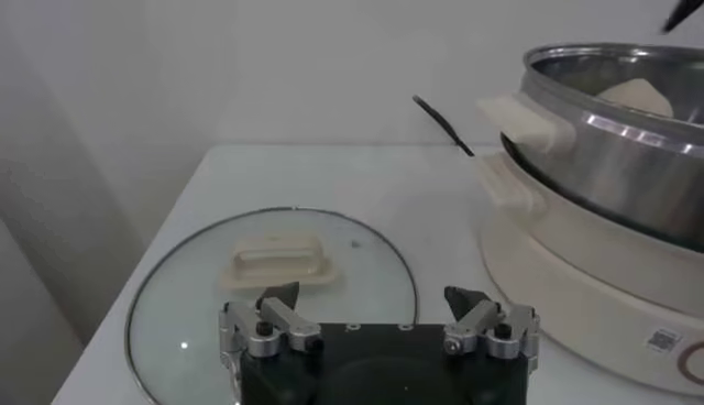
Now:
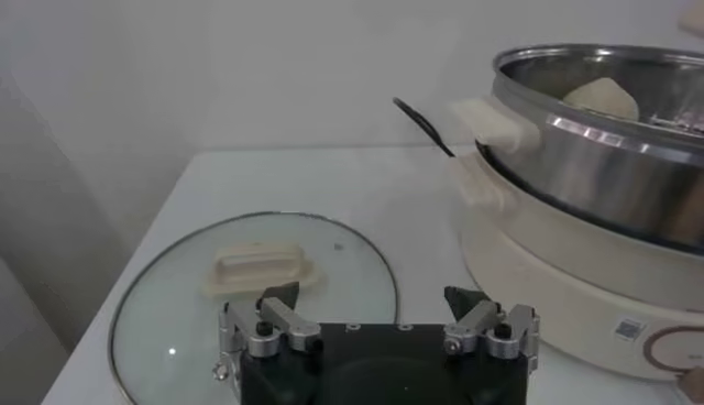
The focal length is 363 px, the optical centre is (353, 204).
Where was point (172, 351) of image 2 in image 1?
[184, 345]
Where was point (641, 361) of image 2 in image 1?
[676, 374]
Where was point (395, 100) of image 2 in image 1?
[415, 98]
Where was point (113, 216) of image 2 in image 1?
[129, 208]
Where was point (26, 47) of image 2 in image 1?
[51, 39]
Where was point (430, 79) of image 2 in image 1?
[451, 78]
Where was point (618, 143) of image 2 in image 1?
[658, 143]
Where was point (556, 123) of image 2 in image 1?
[591, 122]
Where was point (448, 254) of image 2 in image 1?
[467, 256]
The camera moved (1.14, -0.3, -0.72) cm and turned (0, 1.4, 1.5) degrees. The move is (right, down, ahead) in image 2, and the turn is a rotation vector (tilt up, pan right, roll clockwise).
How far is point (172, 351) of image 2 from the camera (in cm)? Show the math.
Match in image 1: (184, 345)
Lens distortion: small
With the camera's turn undone = (184, 345) rotated by (0, -1.4, -1.5) degrees = (177, 351)
Shift in x = 177 − 172 = 5 px, too small to triangulate
Estimated depth ≈ 31.9 cm
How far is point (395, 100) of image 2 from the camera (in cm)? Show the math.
Match in image 1: (415, 98)
Lens distortion: small
With the camera's turn undone = (415, 98) rotated by (0, -1.4, -1.5) degrees = (403, 97)
Shift in x = 403 − 395 = 8 px, too small to triangulate
Estimated depth ≈ 60.8 cm
